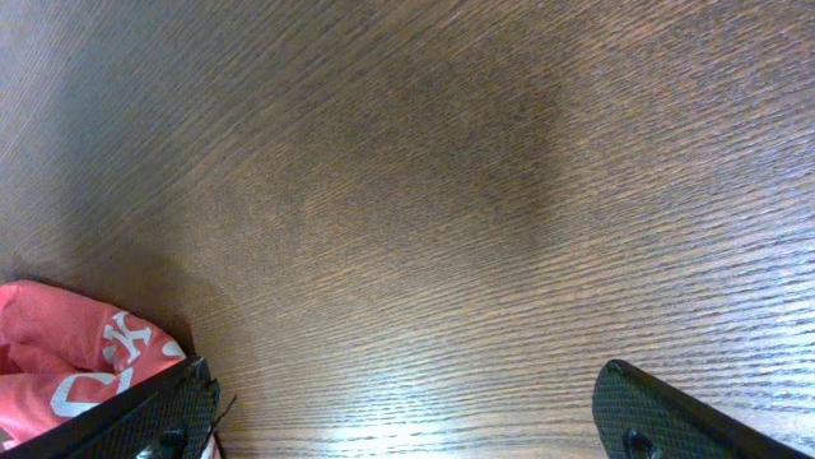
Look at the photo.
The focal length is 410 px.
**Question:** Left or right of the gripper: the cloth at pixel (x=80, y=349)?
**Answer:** Left!

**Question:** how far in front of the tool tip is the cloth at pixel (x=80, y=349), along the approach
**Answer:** 15 centimeters along the approach axis.

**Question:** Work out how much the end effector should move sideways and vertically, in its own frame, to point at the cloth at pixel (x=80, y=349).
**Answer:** Shift 23 centimeters to the left and 13 centimeters down.

